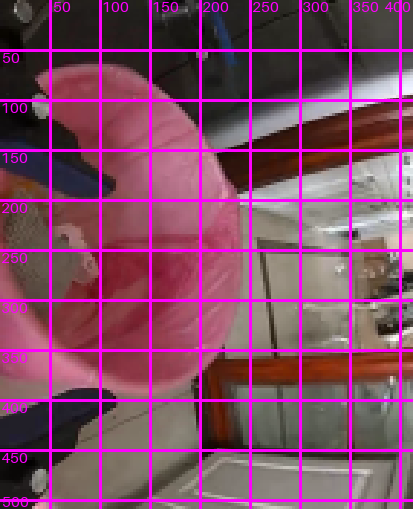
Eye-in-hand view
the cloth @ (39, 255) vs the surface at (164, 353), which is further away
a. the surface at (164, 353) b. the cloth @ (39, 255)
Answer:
b
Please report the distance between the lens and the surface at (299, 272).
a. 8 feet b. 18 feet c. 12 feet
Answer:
a
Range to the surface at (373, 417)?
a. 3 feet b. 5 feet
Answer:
a
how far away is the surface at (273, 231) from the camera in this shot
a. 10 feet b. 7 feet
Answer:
b
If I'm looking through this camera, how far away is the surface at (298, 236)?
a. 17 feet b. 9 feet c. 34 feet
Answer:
b
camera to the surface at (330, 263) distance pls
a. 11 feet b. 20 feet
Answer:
a
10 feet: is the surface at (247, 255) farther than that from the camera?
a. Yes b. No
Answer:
b
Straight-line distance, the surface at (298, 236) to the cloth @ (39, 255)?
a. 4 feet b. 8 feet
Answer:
b
